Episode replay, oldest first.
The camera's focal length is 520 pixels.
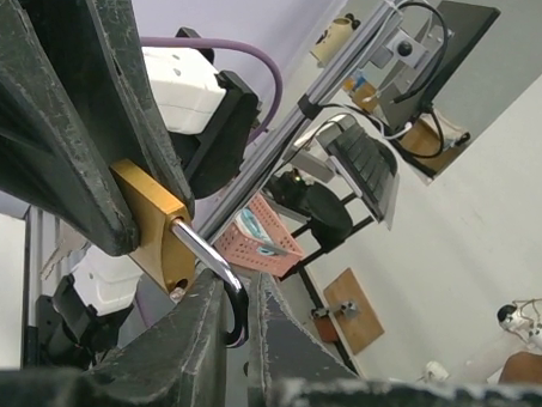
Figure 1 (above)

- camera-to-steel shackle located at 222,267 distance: 0.14 meters.
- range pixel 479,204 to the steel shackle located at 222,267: 2.63 meters.
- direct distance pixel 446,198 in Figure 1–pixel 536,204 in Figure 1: 0.45 meters.
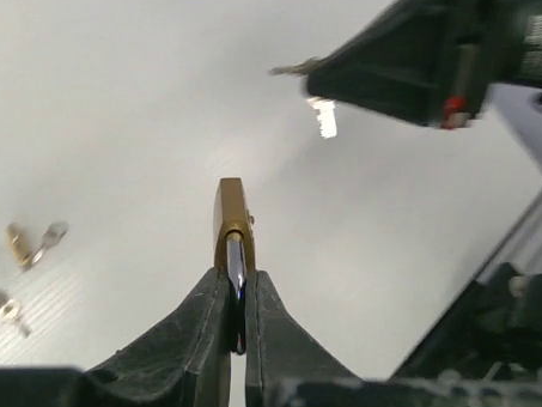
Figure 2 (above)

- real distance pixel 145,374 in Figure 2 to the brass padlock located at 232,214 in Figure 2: 0.08 meters.
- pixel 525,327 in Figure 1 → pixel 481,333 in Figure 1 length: 1.42 meters.
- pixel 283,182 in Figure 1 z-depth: 1.69 meters.
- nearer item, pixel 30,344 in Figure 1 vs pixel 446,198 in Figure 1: Pixel 30,344 in Figure 1.
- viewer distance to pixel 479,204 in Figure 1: 2.56 meters.
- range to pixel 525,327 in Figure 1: 1.04 meters.
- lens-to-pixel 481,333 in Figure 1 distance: 2.34 meters.
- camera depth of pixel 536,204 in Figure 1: 2.36 meters.
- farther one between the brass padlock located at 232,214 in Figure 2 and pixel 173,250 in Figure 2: Pixel 173,250 in Figure 2.
